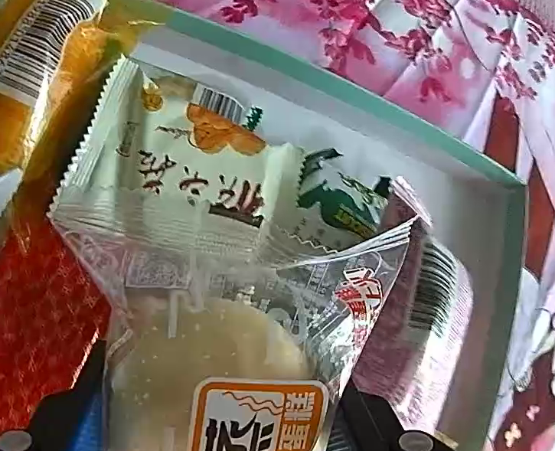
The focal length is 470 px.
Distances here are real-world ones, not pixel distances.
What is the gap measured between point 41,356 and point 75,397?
91mm

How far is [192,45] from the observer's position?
0.202 m

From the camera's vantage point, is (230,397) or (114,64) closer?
(230,397)

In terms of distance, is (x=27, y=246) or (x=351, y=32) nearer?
(x=27, y=246)

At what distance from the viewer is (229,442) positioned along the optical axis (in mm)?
84

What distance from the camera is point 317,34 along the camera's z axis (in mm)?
244

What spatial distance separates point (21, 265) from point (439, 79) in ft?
0.822

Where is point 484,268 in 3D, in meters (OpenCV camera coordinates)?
(0.117, 0.024, 0.248)

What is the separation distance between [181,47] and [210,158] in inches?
2.82

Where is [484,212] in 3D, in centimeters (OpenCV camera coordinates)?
(12.1, -0.8, 25.6)

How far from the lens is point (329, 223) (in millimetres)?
194

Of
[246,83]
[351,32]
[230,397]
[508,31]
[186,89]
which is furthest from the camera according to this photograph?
[508,31]

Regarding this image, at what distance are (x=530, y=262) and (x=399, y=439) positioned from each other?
0.793ft

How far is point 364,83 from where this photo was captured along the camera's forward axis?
24.9cm

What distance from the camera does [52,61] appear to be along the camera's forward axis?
0.136 m

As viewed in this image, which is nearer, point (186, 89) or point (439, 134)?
point (186, 89)

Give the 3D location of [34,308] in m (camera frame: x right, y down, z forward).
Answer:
(-0.093, 0.032, 0.162)

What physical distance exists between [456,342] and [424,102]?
15.1 centimetres

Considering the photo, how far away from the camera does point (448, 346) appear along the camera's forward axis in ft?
0.530

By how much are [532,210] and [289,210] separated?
0.193 m

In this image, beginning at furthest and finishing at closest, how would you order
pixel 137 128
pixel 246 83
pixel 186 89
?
pixel 246 83, pixel 186 89, pixel 137 128

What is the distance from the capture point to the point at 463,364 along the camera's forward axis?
0.234 metres

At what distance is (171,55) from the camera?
0.206 metres
